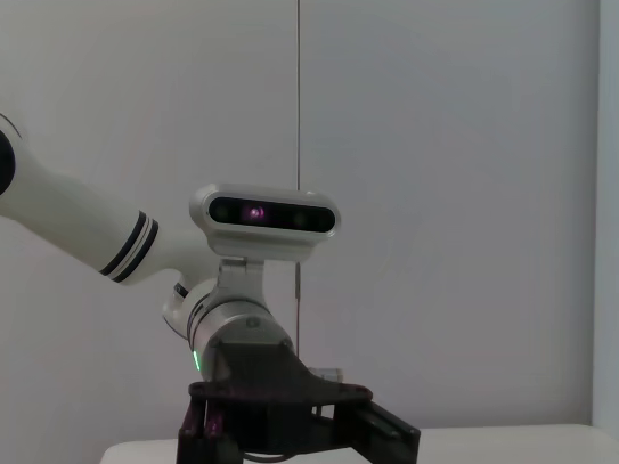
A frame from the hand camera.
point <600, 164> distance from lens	80.4cm
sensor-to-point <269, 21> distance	73.8cm
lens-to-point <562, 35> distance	79.6cm
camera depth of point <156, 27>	71.9cm
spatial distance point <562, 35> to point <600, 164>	15.3cm
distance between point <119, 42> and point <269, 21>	15.7cm
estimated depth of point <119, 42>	71.4cm
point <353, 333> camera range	78.8cm
